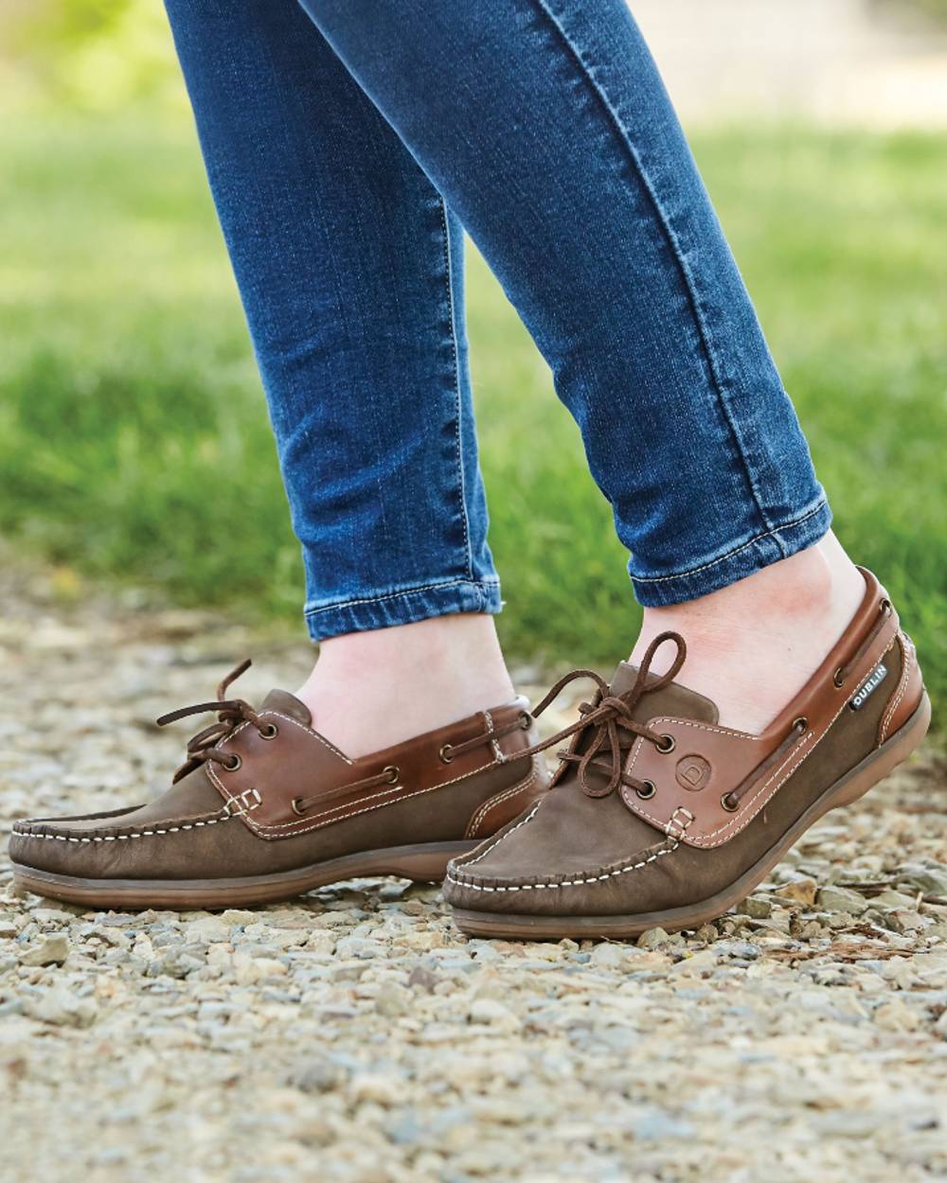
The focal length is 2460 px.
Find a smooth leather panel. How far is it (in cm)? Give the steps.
Pixel: (337, 771)
Edge pixels: (217, 788), (536, 738)
Size in the image = sqrt((536 - 217)^2 + (788 - 738)^2) = 323 px
Physical size: about 15.9 cm
Depth = focal length * physical size / size in the image = 2460 * 15.9 / 323 = 121.1 cm
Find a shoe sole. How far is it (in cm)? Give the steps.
Pixel: (727, 895)
Edge pixels: (468, 935), (926, 732)
Size in the image = sqrt((926 - 468)^2 + (935 - 732)^2) = 501 px
Physical size: about 23.2 cm
Depth = focal length * physical size / size in the image = 2460 * 23.2 / 501 = 113.9 cm
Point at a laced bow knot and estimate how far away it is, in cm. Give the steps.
Pixel: (610, 720)
Edge pixels: (579, 784), (676, 633)
Size in the image = sqrt((676 - 579)^2 + (784 - 633)^2) = 179 px
Physical size: about 8.4 cm
Depth = focal length * physical size / size in the image = 2460 * 8.4 / 179 = 115.4 cm
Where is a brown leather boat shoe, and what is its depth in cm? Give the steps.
Pixel: (289, 813)
Edge pixels: (14, 865), (540, 766)
Size in the image = sqrt((540 - 14)^2 + (865 - 766)^2) = 535 px
Physical size: about 26.3 cm
Depth = focal length * physical size / size in the image = 2460 * 26.3 / 535 = 120.9 cm
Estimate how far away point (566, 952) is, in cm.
112.5
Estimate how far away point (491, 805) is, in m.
1.224
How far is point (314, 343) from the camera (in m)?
1.210
